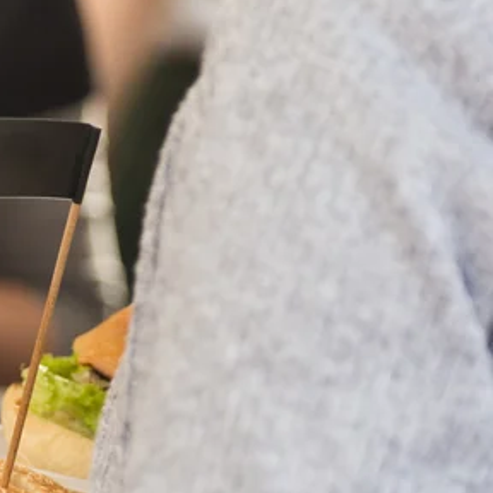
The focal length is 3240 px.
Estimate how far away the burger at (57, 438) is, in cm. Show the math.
Edges: (129, 305), (79, 480)
Real size ~ 6.2 cm
Apparent size = sqrt((129 - 79)**2 + (480 - 305)**2) = 182 px
Depth = focal length * real size / apparent size = 3240 * 6.2 / 182 = 110.4 cm
